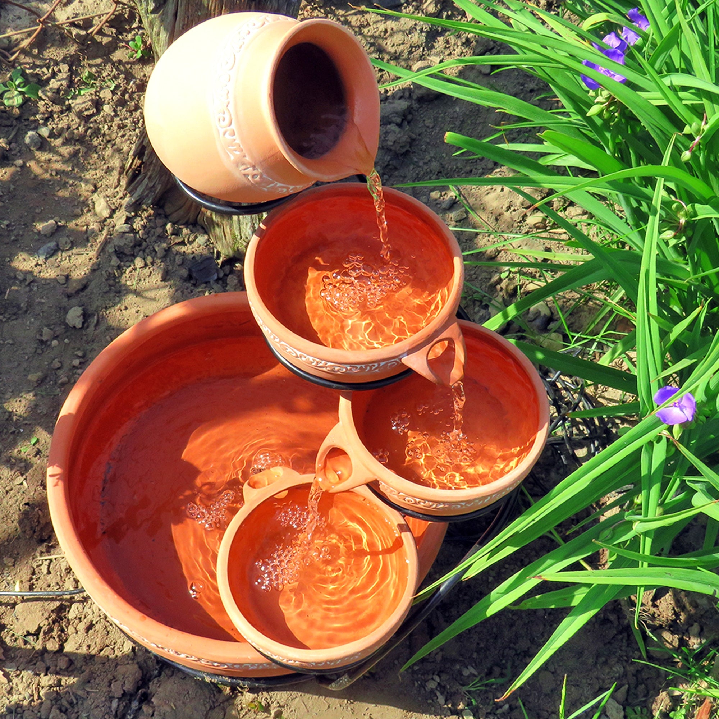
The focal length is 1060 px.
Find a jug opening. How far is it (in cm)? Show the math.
Location: (309, 100)
Edges: (302, 42), (315, 159)
Size in pixels = √((315 - 302)² + (159 - 42)²) = 118 px
Actual size ≈ 11.0 cm
Depth = focal length · actual size / size in pixels = 1060 · 11.0 / 118 = 98.8 cm
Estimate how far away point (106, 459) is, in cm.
121.6
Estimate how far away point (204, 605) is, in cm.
116.0
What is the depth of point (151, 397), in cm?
125.2
